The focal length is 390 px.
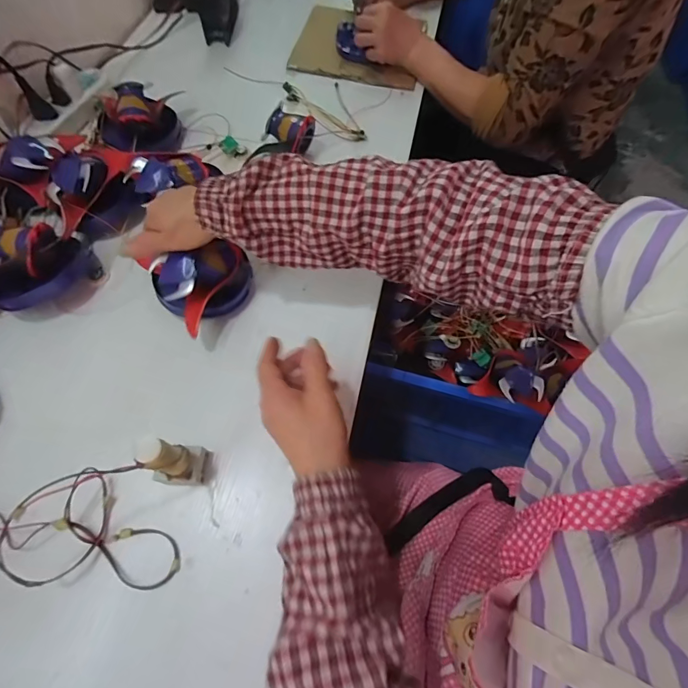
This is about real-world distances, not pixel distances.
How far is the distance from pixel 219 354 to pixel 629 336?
0.375 meters

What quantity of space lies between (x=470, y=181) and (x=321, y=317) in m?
0.221

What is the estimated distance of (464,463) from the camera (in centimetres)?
74.1

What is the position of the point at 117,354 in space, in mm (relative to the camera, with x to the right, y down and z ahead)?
(-255, 12, 433)

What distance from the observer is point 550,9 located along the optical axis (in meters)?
0.517

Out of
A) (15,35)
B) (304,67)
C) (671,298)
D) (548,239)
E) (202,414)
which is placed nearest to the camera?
(671,298)

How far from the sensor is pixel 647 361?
0.210m

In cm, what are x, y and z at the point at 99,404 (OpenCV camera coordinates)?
(-25.8, 6.4, 40.5)

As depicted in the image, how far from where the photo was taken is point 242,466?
0.396 m

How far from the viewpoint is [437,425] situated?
2.537 feet

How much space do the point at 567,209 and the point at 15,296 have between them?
21.02 inches

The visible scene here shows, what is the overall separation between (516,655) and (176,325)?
0.424m

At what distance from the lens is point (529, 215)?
26.8 cm

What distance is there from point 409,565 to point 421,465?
148 millimetres

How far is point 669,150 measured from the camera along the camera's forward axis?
63.42 inches

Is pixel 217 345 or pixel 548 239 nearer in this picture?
pixel 548 239

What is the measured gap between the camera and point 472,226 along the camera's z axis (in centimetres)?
28.3

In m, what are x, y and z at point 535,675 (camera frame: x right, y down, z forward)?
(0.114, 0.198, 0.233)

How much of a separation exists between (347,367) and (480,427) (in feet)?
1.434

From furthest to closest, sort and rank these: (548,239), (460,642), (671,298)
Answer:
(460,642), (548,239), (671,298)

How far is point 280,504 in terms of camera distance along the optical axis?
0.387 meters

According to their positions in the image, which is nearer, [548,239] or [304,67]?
[548,239]

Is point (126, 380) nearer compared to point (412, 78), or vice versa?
point (126, 380)
